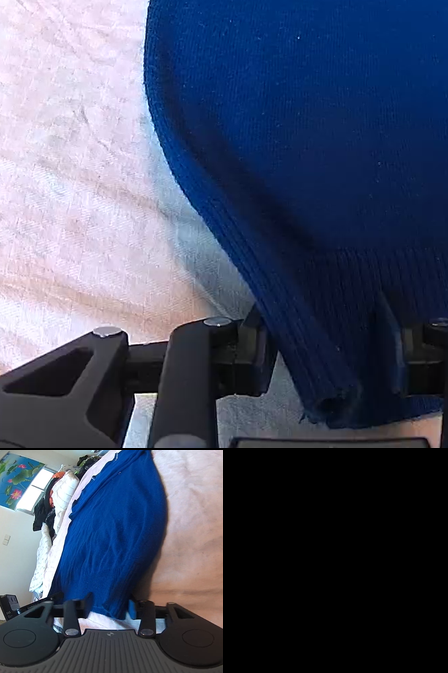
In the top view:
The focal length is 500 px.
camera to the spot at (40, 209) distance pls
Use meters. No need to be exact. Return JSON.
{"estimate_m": 0.17}
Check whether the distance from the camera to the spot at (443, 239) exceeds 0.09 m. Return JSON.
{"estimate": true}
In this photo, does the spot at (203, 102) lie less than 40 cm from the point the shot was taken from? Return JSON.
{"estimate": true}
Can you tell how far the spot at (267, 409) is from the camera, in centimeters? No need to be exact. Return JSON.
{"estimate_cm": 15}
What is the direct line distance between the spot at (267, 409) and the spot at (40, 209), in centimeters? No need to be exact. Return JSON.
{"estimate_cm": 10}
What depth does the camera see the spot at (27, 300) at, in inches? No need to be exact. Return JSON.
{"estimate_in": 6}
